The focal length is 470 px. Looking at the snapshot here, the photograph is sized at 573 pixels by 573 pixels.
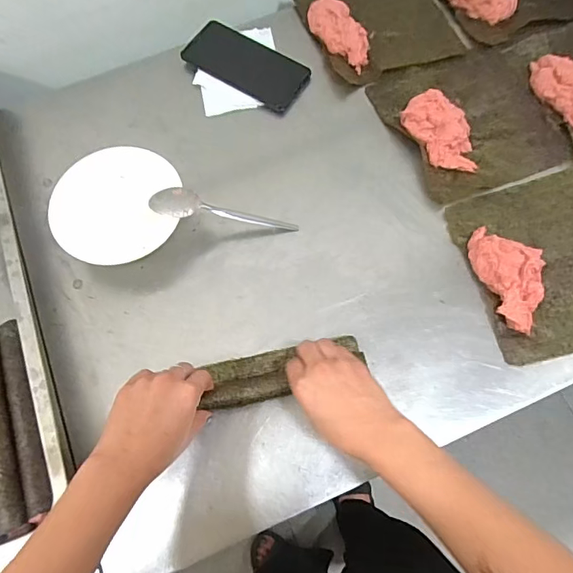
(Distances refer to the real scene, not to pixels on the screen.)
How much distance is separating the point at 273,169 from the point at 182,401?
1.023ft

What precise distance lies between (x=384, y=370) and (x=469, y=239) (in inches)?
7.04

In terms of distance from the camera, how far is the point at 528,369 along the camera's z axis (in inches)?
18.82

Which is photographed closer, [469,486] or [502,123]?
[469,486]

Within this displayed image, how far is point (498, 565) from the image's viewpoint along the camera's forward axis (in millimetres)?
296

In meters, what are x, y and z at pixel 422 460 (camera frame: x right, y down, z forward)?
(0.103, 0.133, 0.355)

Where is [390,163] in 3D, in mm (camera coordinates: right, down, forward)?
(127, -150, 568)

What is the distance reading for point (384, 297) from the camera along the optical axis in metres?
0.517

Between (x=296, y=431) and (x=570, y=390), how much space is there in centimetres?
107.7

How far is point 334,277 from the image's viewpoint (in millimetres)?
527

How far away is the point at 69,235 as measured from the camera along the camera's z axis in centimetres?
49.2

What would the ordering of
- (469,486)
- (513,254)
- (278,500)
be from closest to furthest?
1. (469,486)
2. (278,500)
3. (513,254)

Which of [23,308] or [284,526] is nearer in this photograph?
[23,308]

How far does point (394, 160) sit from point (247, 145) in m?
0.184

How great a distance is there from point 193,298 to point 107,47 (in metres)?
0.386

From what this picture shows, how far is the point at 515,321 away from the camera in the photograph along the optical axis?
0.482 meters

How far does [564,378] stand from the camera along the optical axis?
0.469m

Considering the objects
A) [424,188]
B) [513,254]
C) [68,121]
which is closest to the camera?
[513,254]

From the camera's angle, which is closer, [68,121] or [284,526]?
[68,121]

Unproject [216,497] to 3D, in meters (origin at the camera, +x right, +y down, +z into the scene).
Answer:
(-0.067, 0.202, 0.447)

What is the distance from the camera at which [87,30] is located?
2.012 feet

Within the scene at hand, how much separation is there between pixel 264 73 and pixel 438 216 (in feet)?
0.986

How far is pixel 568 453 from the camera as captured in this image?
47.55 inches
